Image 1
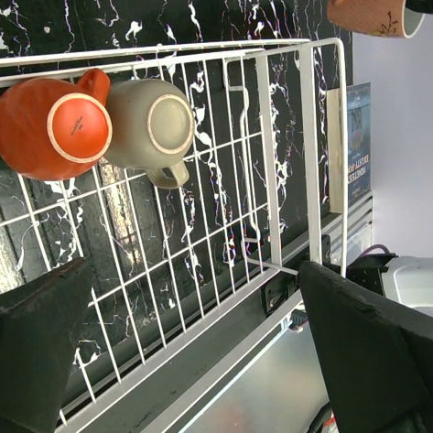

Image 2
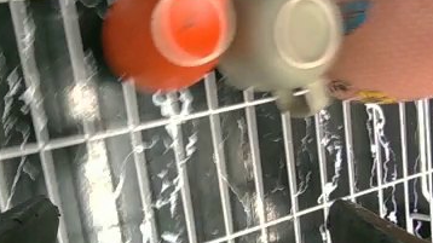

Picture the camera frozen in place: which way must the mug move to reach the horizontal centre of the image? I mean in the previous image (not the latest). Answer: Right
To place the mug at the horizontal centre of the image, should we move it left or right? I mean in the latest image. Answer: Left
